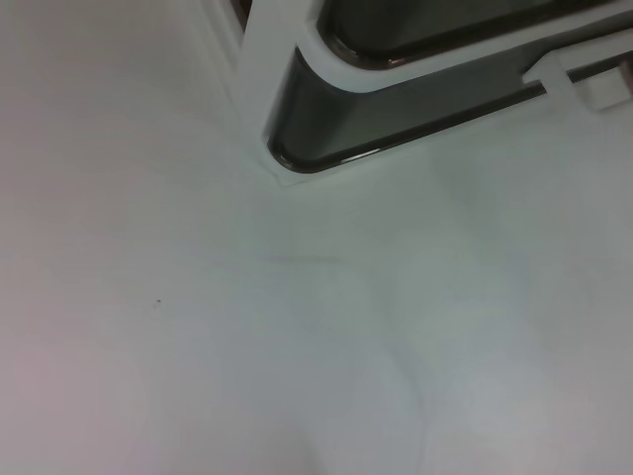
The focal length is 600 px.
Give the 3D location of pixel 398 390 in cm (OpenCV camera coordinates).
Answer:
(3.6, 6.3, 26.3)

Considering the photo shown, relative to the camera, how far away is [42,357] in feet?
0.805

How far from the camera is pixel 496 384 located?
26.9 centimetres

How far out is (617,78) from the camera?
0.924ft

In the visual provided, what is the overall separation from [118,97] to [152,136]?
22 millimetres

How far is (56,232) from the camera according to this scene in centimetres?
25.1

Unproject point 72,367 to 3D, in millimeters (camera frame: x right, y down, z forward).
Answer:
(-98, 50, 247)

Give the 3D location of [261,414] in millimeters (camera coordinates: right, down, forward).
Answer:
(-23, 71, 254)

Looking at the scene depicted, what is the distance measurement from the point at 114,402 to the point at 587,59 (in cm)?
23.9

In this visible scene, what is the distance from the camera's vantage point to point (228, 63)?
25.9 centimetres

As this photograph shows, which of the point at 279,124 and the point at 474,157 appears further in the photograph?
the point at 474,157

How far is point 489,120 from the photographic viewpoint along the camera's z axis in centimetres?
28.5

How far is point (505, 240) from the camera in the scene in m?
0.277

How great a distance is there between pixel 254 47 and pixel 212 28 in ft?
0.181

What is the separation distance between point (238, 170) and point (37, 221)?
0.278 ft

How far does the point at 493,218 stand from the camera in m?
0.277

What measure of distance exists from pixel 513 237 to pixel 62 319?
19.8 centimetres

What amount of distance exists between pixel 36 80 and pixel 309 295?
14.6 cm

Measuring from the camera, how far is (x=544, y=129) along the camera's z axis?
0.938 feet
